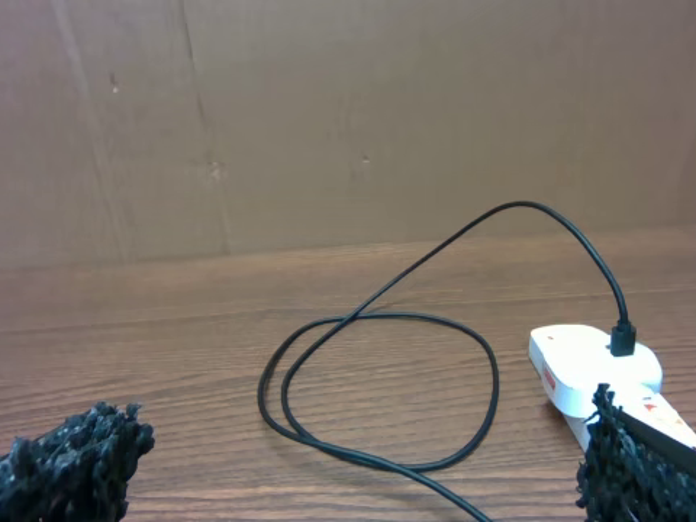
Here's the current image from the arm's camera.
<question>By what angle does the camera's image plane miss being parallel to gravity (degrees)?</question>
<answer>25°</answer>
